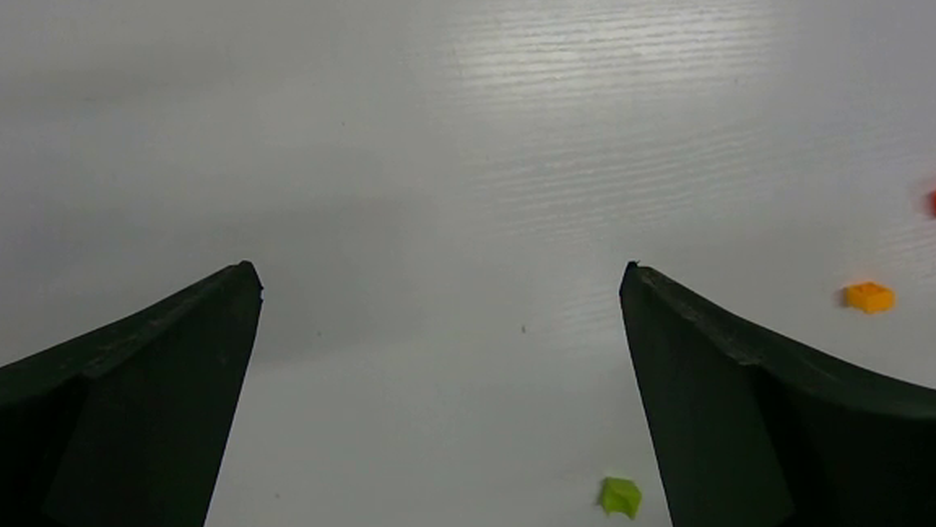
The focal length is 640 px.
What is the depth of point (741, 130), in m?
0.319
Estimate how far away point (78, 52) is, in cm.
26.2
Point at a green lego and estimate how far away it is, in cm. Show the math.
Location: (621, 498)
Edge pixels: (598, 492), (641, 501)
Size in pixels = √((641 - 598)² + (501 - 492)²) = 44 px
Physical size ≈ 2.3 cm
Distance = focal length · physical size / size in pixels = 640 · 2.3 / 44 = 33.5 cm
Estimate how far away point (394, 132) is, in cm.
29.0
